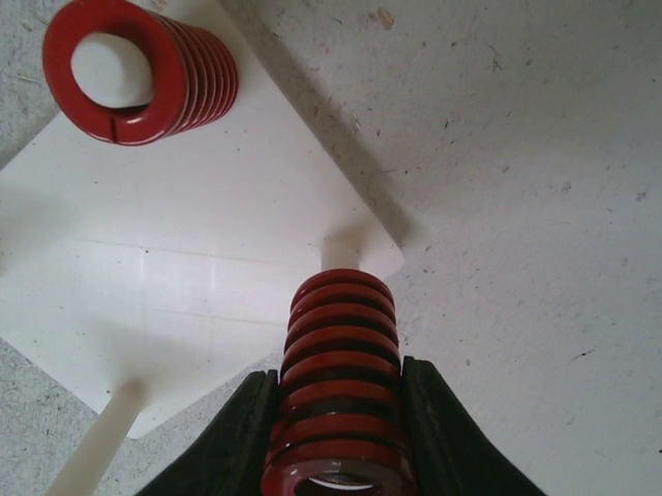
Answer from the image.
please estimate depth for the spot at pixel column 62, row 281 17.5 cm.
How much farther than the spot at pixel column 243, row 62 is the spot at pixel column 313, row 226 from the camera? 2.4 cm.
Work out which of the spot at pixel column 124, row 133 and the spot at pixel column 262, row 134 is closer to the camera. The spot at pixel column 124, row 133.
farther from camera: the spot at pixel column 314, row 453 or the spot at pixel column 478, row 158? The spot at pixel column 478, row 158.
